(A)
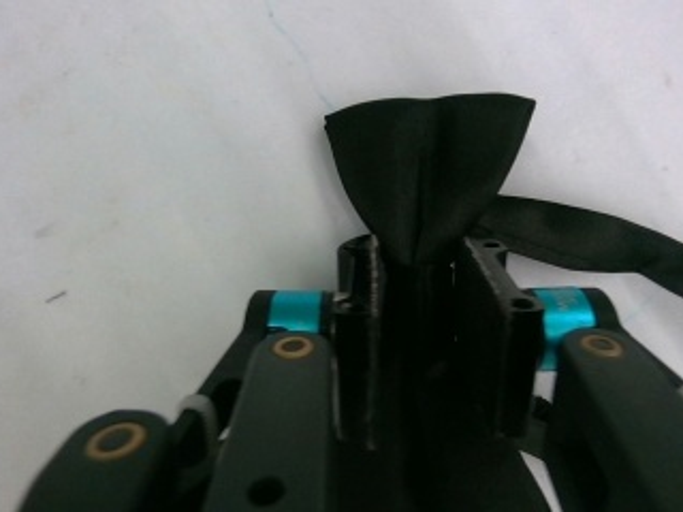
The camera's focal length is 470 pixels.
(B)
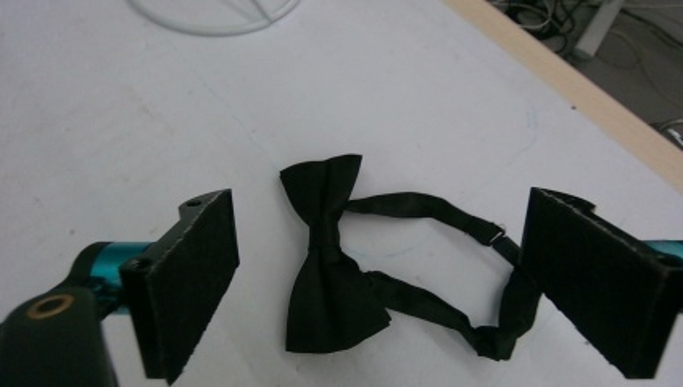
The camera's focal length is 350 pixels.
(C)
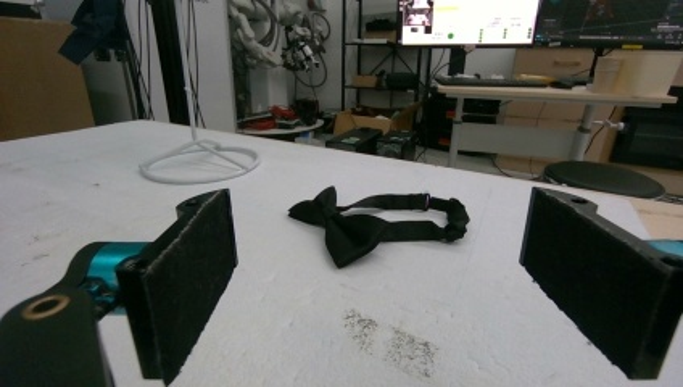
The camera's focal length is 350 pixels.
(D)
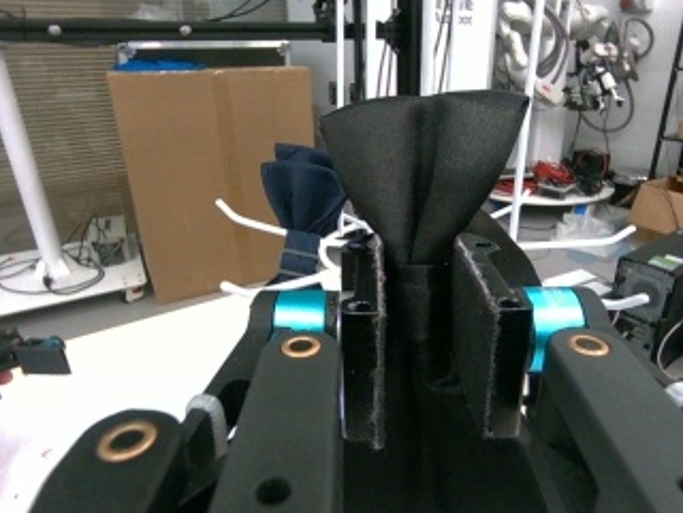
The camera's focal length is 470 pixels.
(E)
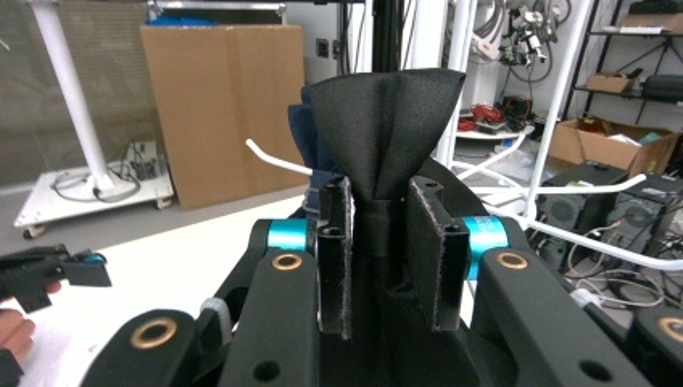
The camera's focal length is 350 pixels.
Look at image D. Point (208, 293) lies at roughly 2.106 meters from the camera.
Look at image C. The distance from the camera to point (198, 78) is 2.306 meters.
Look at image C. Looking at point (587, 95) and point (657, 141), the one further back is point (657, 141).
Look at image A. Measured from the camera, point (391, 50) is 0.116 meters away.
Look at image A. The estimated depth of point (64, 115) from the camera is 0.113 meters.
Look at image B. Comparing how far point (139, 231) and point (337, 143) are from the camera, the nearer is point (139, 231).
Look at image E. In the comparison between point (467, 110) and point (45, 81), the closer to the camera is point (45, 81).
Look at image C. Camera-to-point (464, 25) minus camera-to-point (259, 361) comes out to 1.427 meters.
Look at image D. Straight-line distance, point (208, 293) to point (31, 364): 1.790 meters.
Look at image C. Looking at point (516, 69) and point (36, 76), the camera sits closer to point (36, 76).
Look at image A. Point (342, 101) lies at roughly 0.115 meters from the camera.
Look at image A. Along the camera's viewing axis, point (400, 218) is 0.090 meters out.
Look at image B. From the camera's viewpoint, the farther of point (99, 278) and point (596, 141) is point (596, 141).
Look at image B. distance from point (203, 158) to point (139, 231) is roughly 0.051 meters
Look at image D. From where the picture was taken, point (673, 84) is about 2.510 meters away.
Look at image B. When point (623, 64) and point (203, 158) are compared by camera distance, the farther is point (623, 64).
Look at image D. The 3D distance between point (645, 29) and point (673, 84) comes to 0.487 meters.
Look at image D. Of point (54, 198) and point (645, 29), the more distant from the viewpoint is point (645, 29).
